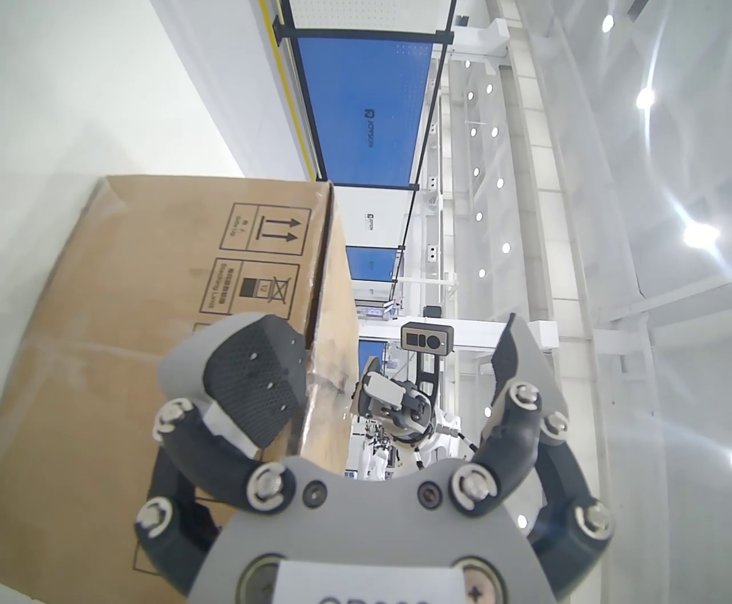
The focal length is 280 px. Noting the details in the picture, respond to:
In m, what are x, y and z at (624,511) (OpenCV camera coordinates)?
(3.675, 3.083, 3.580)

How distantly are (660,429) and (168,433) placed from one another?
537.6cm

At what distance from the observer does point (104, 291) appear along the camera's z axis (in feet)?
0.472

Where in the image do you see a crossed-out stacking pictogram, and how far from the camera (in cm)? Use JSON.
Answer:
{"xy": [247, 289], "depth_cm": 14.5}

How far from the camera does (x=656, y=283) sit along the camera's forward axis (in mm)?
3558

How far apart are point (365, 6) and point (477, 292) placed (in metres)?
5.973

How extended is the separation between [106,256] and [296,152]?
2.633 m

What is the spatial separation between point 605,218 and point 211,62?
5.535 metres

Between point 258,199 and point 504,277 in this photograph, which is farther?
point 504,277

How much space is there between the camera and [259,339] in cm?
9.8

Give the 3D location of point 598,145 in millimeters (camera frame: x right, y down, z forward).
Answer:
(3773, -2634, 4311)

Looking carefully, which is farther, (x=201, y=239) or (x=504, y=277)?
(x=504, y=277)

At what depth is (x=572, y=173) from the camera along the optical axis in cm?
488.7

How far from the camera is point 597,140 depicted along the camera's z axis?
14.138 ft

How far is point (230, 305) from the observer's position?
0.141 metres

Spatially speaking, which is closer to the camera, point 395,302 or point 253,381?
point 253,381

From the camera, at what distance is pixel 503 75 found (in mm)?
5947

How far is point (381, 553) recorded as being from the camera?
0.164 feet
